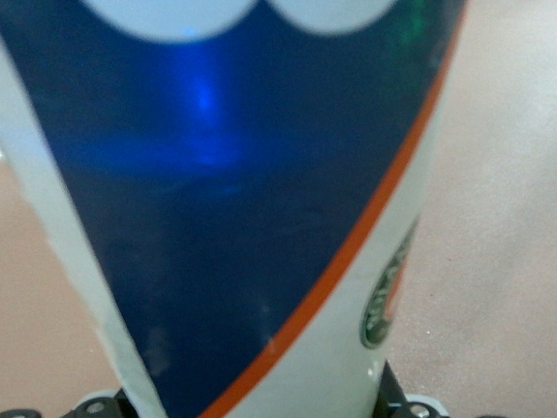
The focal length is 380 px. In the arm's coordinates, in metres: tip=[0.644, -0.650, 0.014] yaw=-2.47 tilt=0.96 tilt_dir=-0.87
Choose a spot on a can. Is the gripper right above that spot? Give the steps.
Can: at (252, 243)
Where the gripper would land: (271, 395)
Gap right in the image ~ 0.005 m (measured parallel to the ground, though from here the point appears left of the landing spot)
Gap up in the image ~ -0.018 m (measured parallel to the ground, though from here the point appears above the landing spot)
Image right, in the arm's axes = (cos(yaw), sin(yaw)) = (cos(-2.47), sin(-2.47)) = (-0.783, -0.622)
Image up, in the arm's axes = (-sin(yaw), cos(yaw)) = (0.622, -0.783)
Move = gap right * image right + gap up * image up = 0.005 * (-0.783, -0.622) + (-0.018) * (0.622, -0.783) = (-0.015, 0.011) m
Target = tip + move = (0.644, -0.650) + (-0.015, 0.011) = (0.629, -0.639) m
Distance to move = sqrt((-0.015)**2 + 0.011**2) = 0.019 m
Lined up (within 0.02 m)? 0.019 < 0.02, so yes
